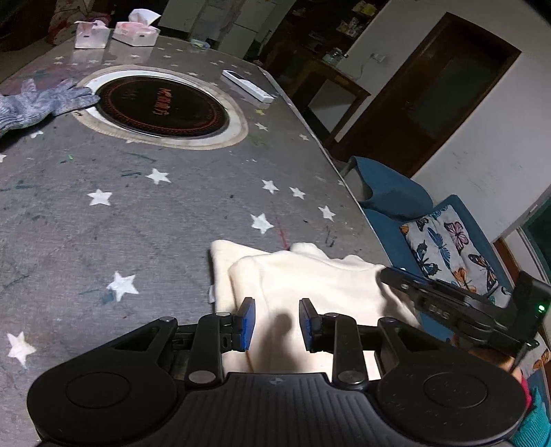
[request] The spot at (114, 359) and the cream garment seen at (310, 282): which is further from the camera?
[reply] The cream garment seen at (310, 282).
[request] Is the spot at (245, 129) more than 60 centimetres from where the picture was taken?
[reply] No.
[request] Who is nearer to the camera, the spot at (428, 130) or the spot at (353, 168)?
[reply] The spot at (353, 168).
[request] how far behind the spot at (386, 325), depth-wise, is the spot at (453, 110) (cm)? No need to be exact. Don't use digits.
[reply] One hundred thirty-nine centimetres.
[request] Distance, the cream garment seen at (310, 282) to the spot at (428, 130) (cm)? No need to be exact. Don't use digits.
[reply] Two hundred twelve centimetres.
